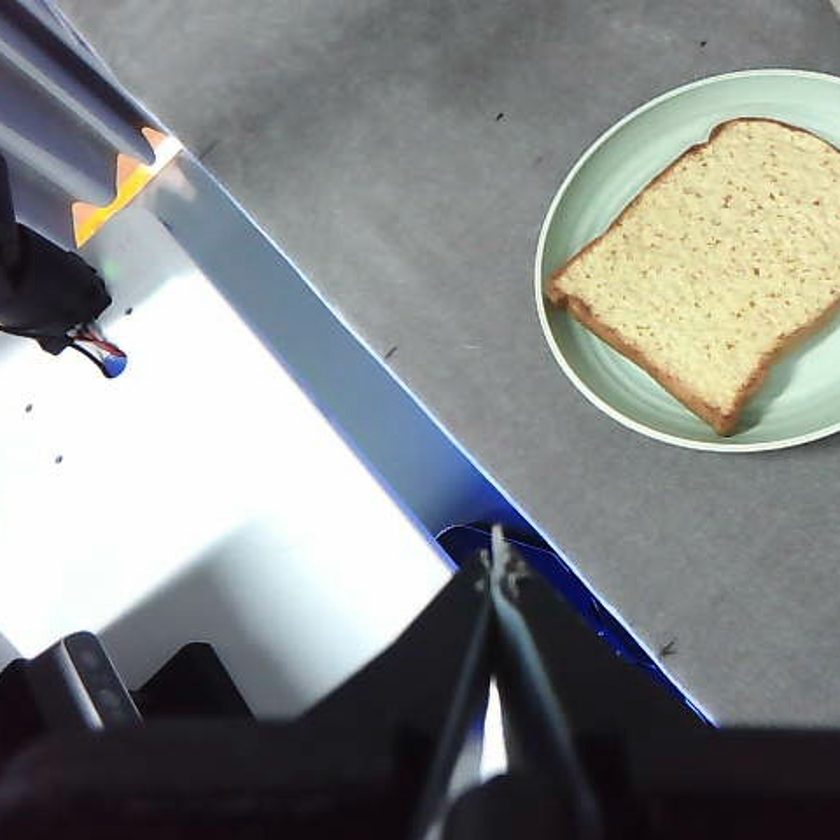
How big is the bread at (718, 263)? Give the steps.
Actual size ≈ 14.1 cm
Endpoints: (635, 361), (823, 142)
Size in pixels = √((823 - 635)² + (361 - 142)²) = 289 px
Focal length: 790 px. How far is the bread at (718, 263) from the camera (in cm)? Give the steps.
Distance from the camera = focal length · actual size / size in pixels = 790 · 14.1 / 289 = 38.5 cm
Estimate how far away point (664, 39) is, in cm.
45.1
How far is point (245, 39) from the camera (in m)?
0.56
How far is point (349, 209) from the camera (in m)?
0.49
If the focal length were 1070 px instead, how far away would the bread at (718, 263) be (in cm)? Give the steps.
Distance from the camera = focal length · actual size / size in pixels = 1070 · 14.1 / 289 = 52.2 cm
